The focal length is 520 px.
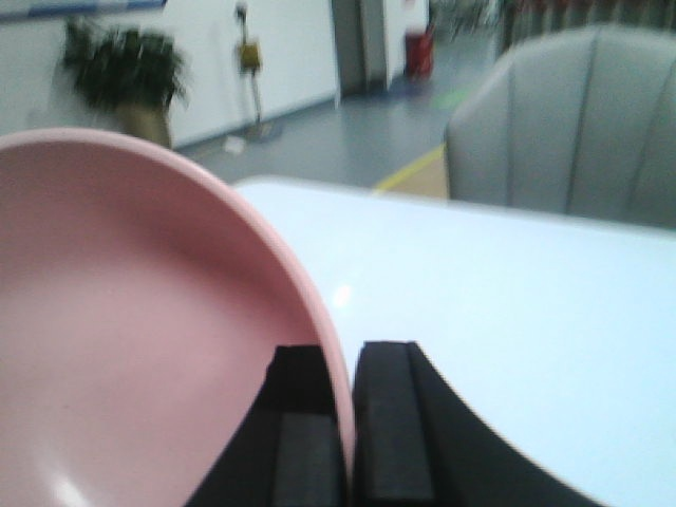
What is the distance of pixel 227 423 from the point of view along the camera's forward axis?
0.15 meters

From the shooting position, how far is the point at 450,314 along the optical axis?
0.48m

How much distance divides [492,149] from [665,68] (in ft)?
1.04

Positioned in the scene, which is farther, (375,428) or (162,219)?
(162,219)

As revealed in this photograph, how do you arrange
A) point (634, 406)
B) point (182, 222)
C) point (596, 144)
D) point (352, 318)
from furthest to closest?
point (596, 144) → point (352, 318) → point (634, 406) → point (182, 222)

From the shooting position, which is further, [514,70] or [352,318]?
[514,70]

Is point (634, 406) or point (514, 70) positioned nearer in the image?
point (634, 406)

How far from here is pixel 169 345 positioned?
0.499 ft

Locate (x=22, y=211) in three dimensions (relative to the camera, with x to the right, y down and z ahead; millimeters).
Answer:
(-77, -7, 129)

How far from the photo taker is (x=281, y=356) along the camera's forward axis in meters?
0.11

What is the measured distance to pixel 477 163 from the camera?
106.1cm

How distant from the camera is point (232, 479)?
77 millimetres

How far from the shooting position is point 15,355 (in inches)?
5.73

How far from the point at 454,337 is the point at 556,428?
0.375 feet

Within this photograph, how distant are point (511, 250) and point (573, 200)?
58.2cm

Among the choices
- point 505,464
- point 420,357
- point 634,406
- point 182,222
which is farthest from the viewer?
point 634,406

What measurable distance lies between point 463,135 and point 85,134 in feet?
3.26

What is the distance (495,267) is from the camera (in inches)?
21.49

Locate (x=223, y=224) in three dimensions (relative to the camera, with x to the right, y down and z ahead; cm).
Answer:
(-2.7, -0.4, 12.6)

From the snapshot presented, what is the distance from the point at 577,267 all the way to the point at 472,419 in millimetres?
500

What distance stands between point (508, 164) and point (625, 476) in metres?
0.84

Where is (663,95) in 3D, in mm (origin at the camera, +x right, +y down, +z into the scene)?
(568, -252, 906)

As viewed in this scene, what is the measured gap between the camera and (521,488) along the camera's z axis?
67mm
